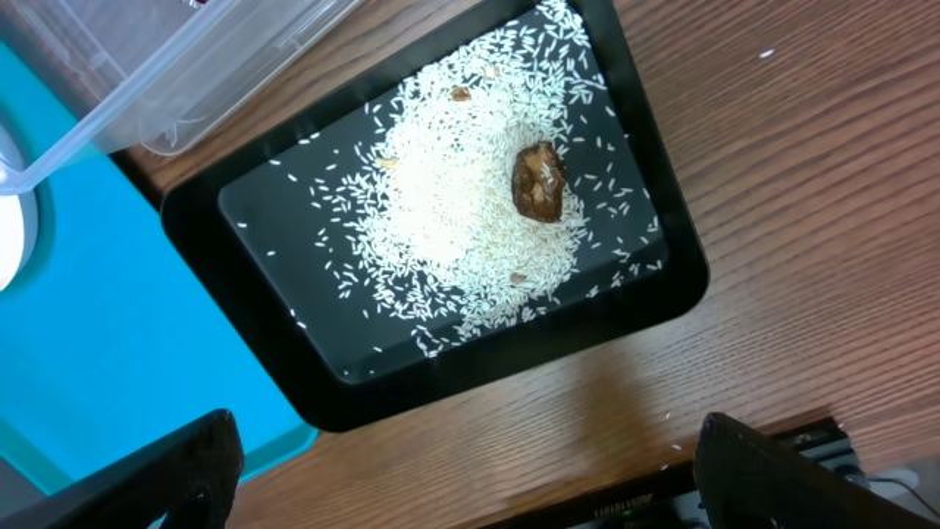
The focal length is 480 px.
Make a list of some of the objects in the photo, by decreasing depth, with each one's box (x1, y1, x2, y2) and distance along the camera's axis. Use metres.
- blue tray: [0, 43, 316, 494], 0.367 m
- black tray: [162, 0, 708, 431], 0.315 m
- black tray: [219, 9, 668, 384], 0.306 m
- white rice pile: [344, 0, 590, 341], 0.296 m
- clear plastic container: [0, 0, 361, 194], 0.186 m

